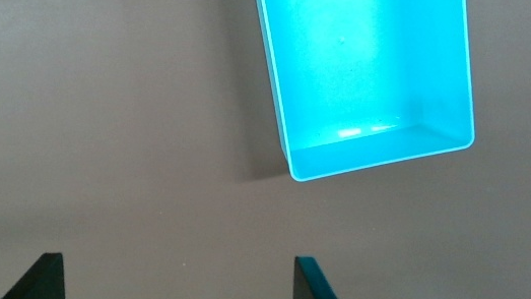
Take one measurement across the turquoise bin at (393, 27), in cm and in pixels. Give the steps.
Physical span ≈ 24.7 cm
Edges: (265, 49), (465, 15)
Apparent span = √((465 − 265)² + (49 − 15)²) = 203 px
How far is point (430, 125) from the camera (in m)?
0.587
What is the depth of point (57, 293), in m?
0.145
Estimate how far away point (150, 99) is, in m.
0.589
